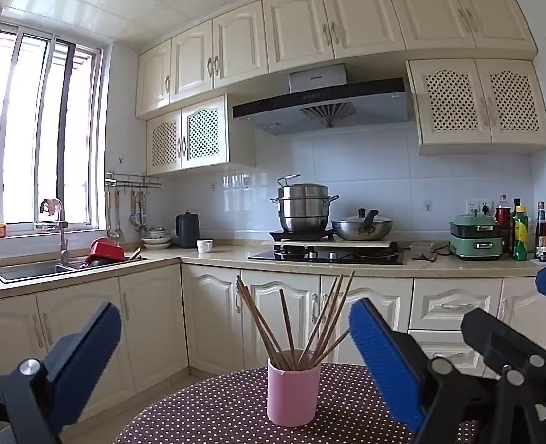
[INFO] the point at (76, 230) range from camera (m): 1.71
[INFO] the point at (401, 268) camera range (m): 1.12
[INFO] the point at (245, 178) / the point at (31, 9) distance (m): 2.02
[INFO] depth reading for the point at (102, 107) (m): 1.81
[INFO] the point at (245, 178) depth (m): 2.08
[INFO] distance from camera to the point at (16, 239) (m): 1.27
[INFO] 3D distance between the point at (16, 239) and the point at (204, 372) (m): 1.43
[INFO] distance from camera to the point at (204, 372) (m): 1.70
